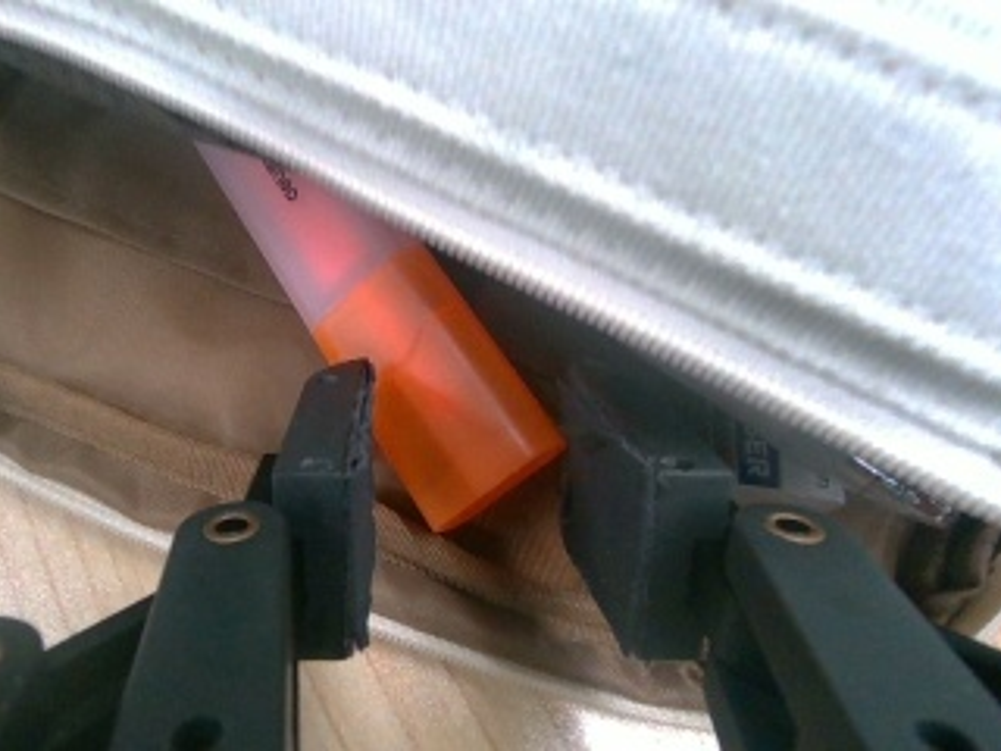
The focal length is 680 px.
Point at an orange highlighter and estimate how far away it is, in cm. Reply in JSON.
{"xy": [467, 436], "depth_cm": 9.1}
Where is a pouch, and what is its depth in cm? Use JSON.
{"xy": [60, 314], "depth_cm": 13.1}
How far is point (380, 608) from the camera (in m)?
0.12
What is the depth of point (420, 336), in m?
0.09
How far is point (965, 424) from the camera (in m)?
0.06
